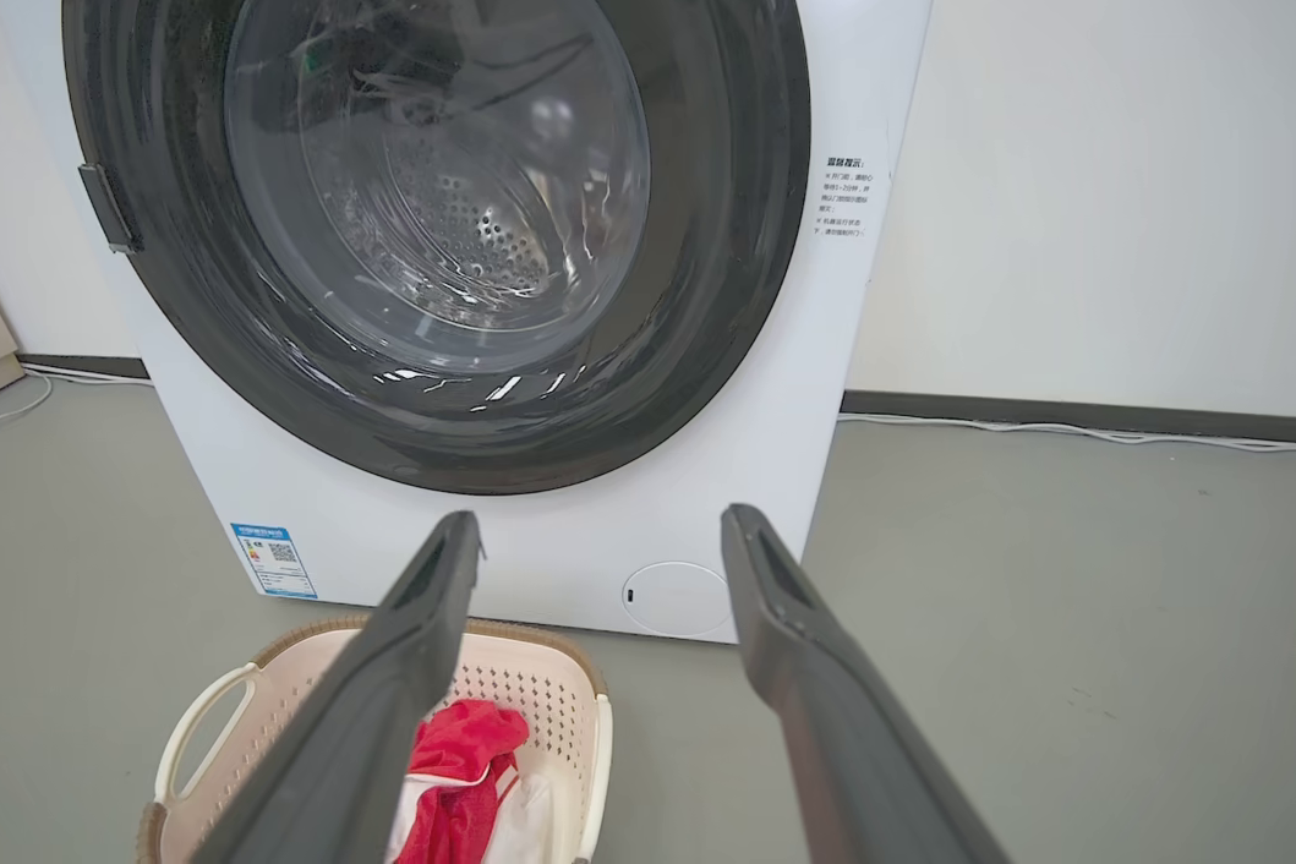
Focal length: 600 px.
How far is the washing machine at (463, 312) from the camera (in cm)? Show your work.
Physical size: about 58.6 cm
Opposite edges: (125, 312), (859, 312)
Size in pixels = 859 - 125 = 734 px
Distance from the camera = focal length * physical size / size in pixels = 600 * 58.6 / 734 = 47.9 cm
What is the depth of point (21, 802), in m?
0.53
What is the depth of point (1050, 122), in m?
0.68
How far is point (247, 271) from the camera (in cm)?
46.0
